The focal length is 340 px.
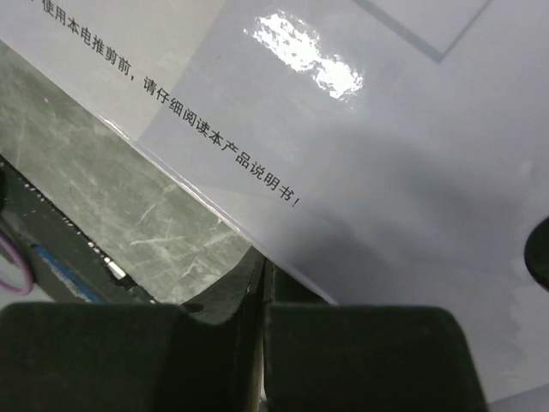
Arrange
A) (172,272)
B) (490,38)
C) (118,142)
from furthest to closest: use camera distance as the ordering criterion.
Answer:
(172,272)
(118,142)
(490,38)

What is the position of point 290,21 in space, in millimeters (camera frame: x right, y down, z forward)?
(3, -59, 107)

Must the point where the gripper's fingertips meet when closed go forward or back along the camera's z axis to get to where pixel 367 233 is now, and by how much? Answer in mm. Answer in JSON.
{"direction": "back", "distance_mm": 23}

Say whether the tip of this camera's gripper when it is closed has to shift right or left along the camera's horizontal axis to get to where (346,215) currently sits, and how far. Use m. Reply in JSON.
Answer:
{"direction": "right", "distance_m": 0.030}

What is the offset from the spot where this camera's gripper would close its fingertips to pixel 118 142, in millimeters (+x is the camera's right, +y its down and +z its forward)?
(-83, -52, 34)

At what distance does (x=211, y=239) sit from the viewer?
0.18 meters

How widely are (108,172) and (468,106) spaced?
18.7 cm

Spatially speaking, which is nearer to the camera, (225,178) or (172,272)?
(225,178)

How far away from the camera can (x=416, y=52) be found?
4.04 inches

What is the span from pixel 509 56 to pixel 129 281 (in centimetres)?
24.7

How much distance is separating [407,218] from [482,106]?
43 millimetres

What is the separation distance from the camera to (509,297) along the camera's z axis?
0.12 meters

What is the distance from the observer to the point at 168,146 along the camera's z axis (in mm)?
141

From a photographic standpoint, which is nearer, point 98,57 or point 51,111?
point 98,57

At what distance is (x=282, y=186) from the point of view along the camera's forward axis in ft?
0.43

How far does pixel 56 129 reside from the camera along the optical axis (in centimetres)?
20.3

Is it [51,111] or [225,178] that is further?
[51,111]

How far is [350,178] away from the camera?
4.79 inches

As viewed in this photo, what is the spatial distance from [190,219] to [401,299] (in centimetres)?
11.4

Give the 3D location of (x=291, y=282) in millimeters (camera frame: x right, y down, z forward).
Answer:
(3, 22, 93)

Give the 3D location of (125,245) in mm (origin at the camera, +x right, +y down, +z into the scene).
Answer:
(-105, 28, 227)

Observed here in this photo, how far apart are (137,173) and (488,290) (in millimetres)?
175

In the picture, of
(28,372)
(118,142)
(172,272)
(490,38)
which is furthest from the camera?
(172,272)

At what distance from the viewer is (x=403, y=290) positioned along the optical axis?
130mm

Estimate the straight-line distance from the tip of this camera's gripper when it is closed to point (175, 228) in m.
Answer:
0.07

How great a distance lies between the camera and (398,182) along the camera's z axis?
0.384ft

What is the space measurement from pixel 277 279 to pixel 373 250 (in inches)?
1.92
